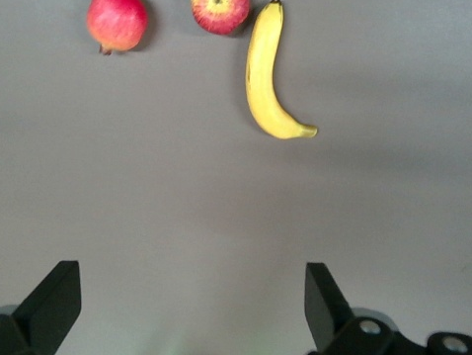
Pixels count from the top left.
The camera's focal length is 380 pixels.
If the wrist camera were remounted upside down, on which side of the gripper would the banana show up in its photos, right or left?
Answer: Left
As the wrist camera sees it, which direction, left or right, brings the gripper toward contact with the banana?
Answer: Right
